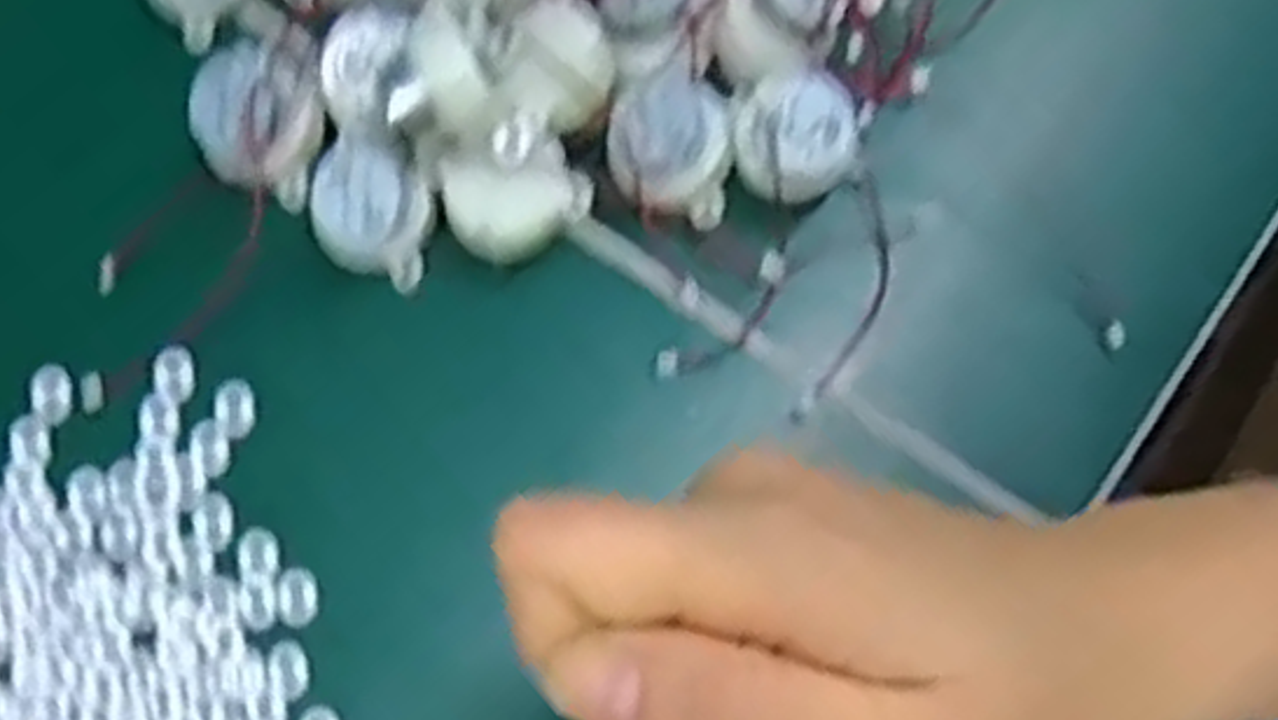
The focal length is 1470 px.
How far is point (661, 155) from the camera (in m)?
0.378
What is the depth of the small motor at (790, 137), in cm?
39.2
